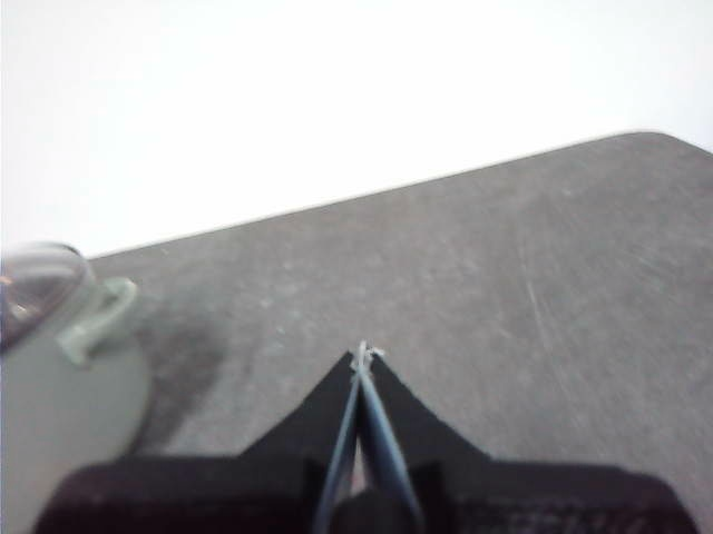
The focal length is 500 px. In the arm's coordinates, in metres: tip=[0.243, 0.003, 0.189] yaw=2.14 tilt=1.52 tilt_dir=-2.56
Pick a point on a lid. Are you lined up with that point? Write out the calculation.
Lid: pixel (40, 275)
Spot straight below the gripper: below the picture
Error right in the picture ≈ -0.288 m
Error up in the picture ≈ 0.271 m
Picture right, in the arm's axes = (cos(yaw), sin(yaw)) = (cos(2.14), sin(2.14)) = (-0.539, 0.842)
Picture up, in the arm's axes = (-sin(yaw), cos(yaw)) = (-0.842, -0.539)
Move = error right × picture right + error up × picture up = -0.288 × (-0.539, 0.842) + 0.271 × (-0.842, -0.539) = (-0.073, -0.389) m
Target = tip + move = (0.243, 0.003) + (-0.073, -0.389) = (0.170, -0.386) m
Length of the move = √((-0.073)² + (-0.389)²) = 0.396 m
Lined up (within 0.02 m)? 0.396 ≥ 0.02, so no
